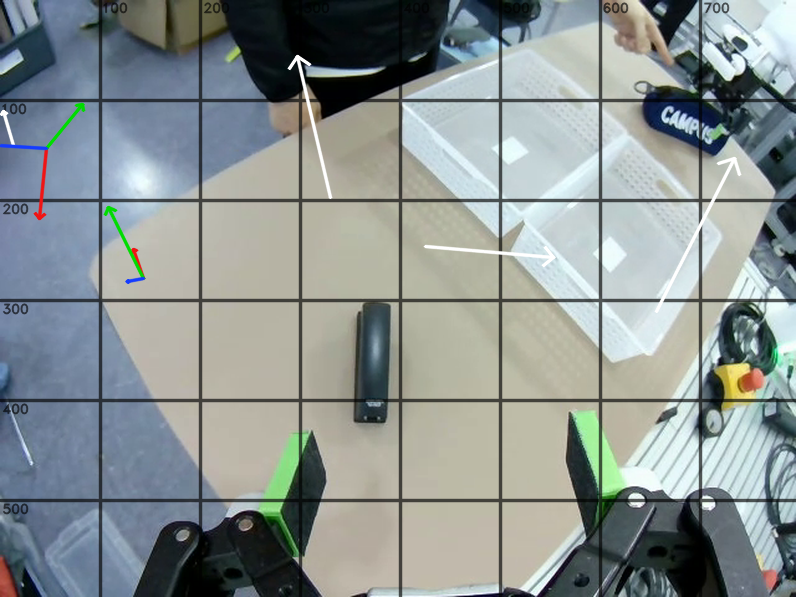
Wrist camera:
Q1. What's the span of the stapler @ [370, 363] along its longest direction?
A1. 11 cm

